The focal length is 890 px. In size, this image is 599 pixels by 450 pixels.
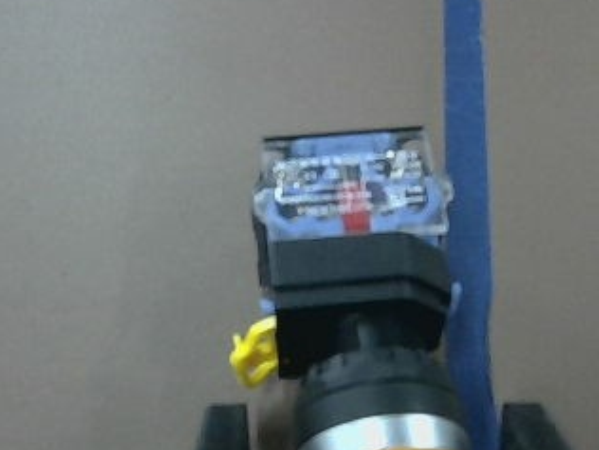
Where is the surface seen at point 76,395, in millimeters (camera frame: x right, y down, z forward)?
(-43, 33, 171)

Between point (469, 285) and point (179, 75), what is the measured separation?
8.6 cm

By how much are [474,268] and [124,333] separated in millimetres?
74

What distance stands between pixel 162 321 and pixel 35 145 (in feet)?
0.181

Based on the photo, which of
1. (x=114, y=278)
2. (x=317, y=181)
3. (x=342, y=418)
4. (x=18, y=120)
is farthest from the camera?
(x=18, y=120)

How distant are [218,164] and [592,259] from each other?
0.276 feet

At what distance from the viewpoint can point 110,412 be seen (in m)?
0.169

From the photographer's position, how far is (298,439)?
144 millimetres

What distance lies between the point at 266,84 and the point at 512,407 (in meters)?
0.100

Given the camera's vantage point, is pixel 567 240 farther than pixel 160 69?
No

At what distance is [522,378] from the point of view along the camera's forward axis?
17.3 centimetres

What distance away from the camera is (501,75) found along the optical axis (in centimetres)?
21.5

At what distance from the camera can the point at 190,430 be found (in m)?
0.167

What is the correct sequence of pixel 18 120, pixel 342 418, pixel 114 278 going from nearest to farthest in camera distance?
pixel 342 418 → pixel 114 278 → pixel 18 120

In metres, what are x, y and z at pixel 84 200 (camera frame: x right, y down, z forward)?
(-0.047, -0.005, 0.195)

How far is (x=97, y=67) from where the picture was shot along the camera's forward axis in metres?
0.216

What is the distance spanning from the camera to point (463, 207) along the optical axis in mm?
195

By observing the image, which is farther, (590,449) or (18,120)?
(18,120)

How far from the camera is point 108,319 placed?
0.590ft

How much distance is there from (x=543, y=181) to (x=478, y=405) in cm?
5.7

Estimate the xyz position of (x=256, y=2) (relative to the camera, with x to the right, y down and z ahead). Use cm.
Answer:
(-1.1, -5.7, 22.9)

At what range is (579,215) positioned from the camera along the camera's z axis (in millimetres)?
193

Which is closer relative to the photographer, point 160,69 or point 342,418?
point 342,418
